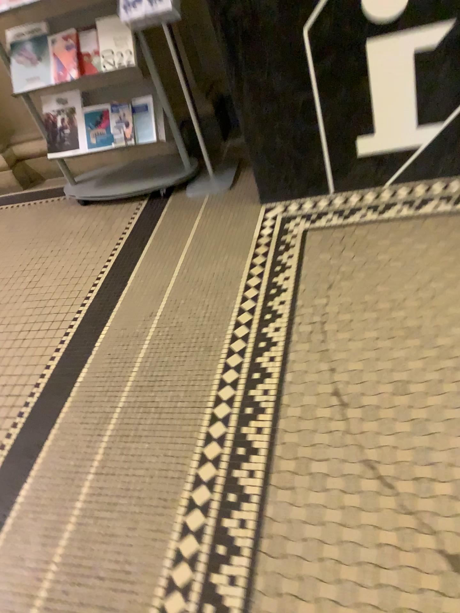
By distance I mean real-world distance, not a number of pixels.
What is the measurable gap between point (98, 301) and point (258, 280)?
650 millimetres

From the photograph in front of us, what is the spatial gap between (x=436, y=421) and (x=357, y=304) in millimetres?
464

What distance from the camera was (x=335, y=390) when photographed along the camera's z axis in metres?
1.37

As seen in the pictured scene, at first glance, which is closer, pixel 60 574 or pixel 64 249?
pixel 60 574

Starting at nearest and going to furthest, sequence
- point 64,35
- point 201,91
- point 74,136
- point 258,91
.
point 258,91, point 64,35, point 74,136, point 201,91

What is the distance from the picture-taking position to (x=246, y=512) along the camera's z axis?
1204 mm

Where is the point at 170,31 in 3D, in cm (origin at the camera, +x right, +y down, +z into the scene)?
(-28, -128, 240)

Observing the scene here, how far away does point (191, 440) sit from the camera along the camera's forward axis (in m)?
1.40

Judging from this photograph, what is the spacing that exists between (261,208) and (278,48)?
0.62 metres

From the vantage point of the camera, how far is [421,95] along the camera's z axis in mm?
1766

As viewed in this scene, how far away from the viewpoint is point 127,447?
56.7 inches

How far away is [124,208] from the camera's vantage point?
2.51m

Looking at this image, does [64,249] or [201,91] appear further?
[201,91]

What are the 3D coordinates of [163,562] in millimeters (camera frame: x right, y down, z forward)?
(-152, 607, 1170)

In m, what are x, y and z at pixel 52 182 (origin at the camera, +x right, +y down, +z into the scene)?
(-1.01, -0.68, 2.92)

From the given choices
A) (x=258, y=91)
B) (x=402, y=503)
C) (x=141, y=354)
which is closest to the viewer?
(x=402, y=503)

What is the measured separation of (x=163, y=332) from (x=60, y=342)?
420mm

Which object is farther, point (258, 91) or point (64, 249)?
point (64, 249)

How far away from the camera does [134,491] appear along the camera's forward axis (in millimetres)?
1332

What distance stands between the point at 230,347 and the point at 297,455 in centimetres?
44

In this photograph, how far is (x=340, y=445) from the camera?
1.25 metres

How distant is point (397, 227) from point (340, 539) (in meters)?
1.09

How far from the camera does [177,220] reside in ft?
7.43
